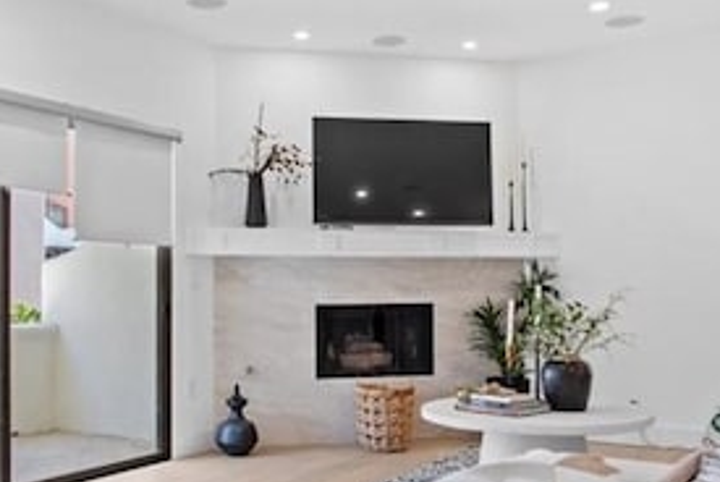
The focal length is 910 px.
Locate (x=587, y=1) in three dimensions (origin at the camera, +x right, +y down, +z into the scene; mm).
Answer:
(1341, -1422, 5414)

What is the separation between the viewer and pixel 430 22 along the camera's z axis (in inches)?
227

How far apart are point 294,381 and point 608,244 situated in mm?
2396

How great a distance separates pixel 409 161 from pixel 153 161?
1.84 m

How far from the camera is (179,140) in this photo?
574cm

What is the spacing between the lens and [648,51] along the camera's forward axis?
6364mm

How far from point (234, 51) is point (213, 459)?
8.95ft

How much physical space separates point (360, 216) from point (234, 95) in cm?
119

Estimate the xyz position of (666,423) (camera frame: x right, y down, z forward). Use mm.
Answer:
(2018, 1200, 6148)

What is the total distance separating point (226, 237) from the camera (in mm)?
5872

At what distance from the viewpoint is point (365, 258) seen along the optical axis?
20.8 feet

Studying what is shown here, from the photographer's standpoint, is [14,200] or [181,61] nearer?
[14,200]

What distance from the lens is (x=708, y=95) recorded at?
6.13 metres

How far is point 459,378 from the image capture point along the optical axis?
21.5 feet

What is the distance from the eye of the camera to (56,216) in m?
5.00

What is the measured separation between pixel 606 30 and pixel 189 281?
3196 millimetres

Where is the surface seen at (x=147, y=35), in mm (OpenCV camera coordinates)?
(-1327, -1284, 5557)

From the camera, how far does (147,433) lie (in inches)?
222

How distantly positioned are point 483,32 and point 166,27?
2.07 meters

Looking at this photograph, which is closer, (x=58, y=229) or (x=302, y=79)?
(x=58, y=229)

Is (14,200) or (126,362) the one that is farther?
(126,362)
